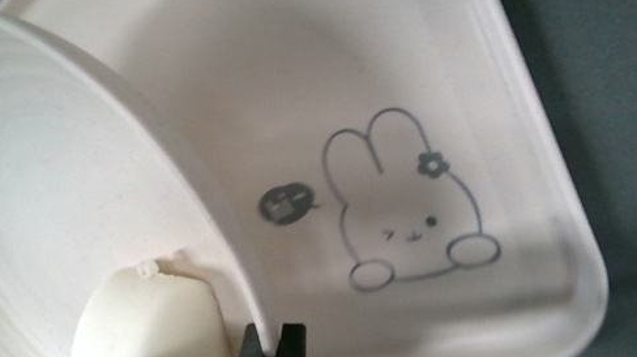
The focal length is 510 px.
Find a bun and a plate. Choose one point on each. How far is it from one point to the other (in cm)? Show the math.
Bun: at (145, 331), depth ≈ 17.1 cm
Plate: at (9, 194), depth ≈ 21.4 cm
Gap in the image plane ≈ 8.4 cm
Depth gap = 21.4 - 17.1 = 4.3 cm
Distance = sqrt(gap in the image plane^2 + depth gap^2) = sqrt(8.4^2 + 4.3^2) = 9.4 cm
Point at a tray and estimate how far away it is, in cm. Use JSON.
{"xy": [400, 38], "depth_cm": 16.0}
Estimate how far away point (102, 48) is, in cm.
22.3
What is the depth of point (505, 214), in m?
0.16
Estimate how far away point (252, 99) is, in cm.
19.1
